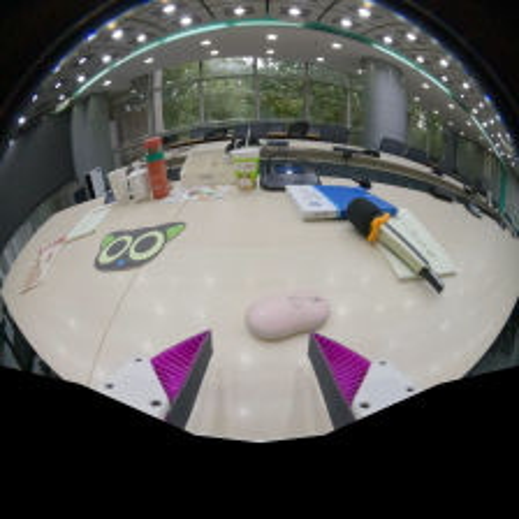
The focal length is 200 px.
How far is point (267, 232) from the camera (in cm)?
42.0
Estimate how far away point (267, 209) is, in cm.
51.2
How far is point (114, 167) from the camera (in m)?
3.914
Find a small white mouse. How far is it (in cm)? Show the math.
Position in the image: (283, 313)
Opposite edges: (282, 295), (292, 333)
Span in pixels = √((292 - 282)² + (333 - 295)²) = 39 px
Real span ≈ 4.7 cm
Distance = focal length · real span / span in pixels = 200 · 4.7 / 39 = 24.1 cm
